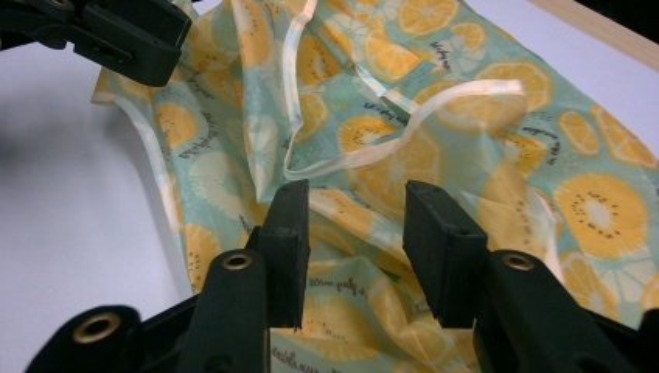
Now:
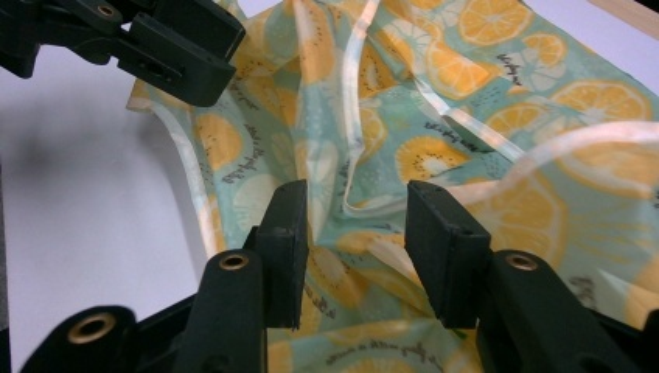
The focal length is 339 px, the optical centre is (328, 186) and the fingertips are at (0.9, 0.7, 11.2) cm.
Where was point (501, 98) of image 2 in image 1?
[425, 78]
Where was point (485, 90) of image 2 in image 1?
[414, 72]
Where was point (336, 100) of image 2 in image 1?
[274, 82]
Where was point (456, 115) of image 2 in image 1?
[390, 95]
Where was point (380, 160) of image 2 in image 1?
[323, 137]
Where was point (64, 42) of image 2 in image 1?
[23, 28]
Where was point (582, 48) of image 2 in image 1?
[499, 34]
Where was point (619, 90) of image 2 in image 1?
[527, 68]
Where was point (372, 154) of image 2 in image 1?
[316, 132]
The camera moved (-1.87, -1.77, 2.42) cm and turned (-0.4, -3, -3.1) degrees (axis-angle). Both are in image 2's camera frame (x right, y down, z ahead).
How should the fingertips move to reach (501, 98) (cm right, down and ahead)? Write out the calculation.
Match in image 1: (425, 78)
Lens distortion: small
Corrected for the turn = (425, 78) rotated by (0.4, 3, 3.1) degrees = (451, 80)
Disparity in x = 451 - 501 = -50 px
Pixels from centre = 451 - 328 = 123 px
Depth = (focal length * move right - pixels from centre * move ahead) / disparity = (339 * (-1.87) - 123 * 2.42) / (-50) = (-633.93 - 297.66) / (-50) = -931.59 / (-50) = 18.6 cm
Right of the camera = (x - centre x) * depth / focal length = (501 - 328) * 18.6 / 339 = 9.5 cm
Down from the camera = (y - centre y) * depth / focal length = (98 - 186) * 18.6 / 339 = -4.8 cm
Offset = (right, down, depth) - fingertips = (9.5, -4.8, 18.6) - (0.9, 0.7, 11.2) = (8.6, -5.5, 7.4) cm
Between the fingers? no
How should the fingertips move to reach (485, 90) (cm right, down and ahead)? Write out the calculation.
Match in image 1: (414, 72)
Lens distortion: small
Corrected for the turn = (414, 72) rotated by (0.4, 3, 3.1) degrees = (440, 73)
Disparity in x = 440 - 485 = -45 px
Pixels from centre = 440 - 328 = 112 px
Depth = (focal length * move right - pixels from centre * move ahead) / disparity = (339 * (-1.87) - 112 * 2.42) / (-45) = (-633.93 - 271.04) / (-45) = -904.97 / (-45) = 20.1 cm
Right of the camera = (x - centre x) * depth / focal length = (485 - 328) * 20.1 / 339 = 9.3 cm
Down from the camera = (y - centre y) * depth / focal length = (90 - 186) * 20.1 / 339 = -5.7 cm
Offset = (right, down, depth) - fingertips = (9.3, -5.7, 20.1) - (0.9, 0.7, 11.2) = (8.4, -6.4, 8.9) cm
Between the fingers? no
